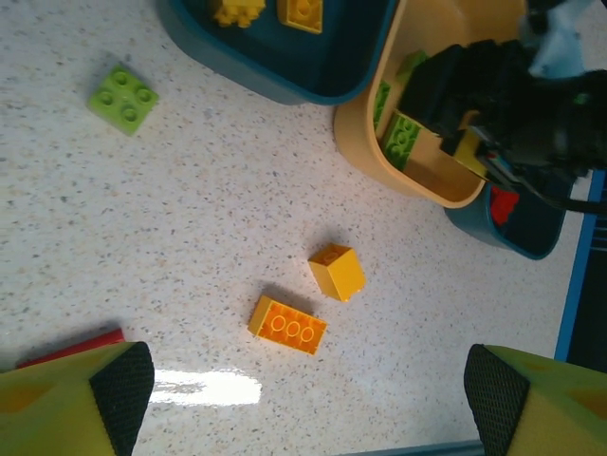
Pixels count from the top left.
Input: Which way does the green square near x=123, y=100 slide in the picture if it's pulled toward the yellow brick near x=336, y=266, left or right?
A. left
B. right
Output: B
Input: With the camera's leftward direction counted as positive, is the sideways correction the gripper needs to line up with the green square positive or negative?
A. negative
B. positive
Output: B
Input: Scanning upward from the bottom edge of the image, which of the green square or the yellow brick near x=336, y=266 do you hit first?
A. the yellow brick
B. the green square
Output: A
